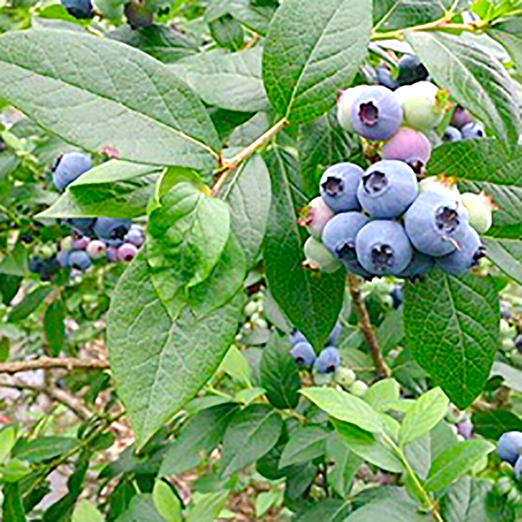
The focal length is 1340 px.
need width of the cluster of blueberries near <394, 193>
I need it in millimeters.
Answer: Approx. 44 millimeters
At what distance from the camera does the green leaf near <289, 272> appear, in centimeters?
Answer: Approx. 36.5 centimeters
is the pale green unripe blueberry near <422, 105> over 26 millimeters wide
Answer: No
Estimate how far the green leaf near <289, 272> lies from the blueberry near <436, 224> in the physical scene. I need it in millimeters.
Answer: Approx. 72 millimeters
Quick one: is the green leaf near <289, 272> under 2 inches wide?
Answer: Yes
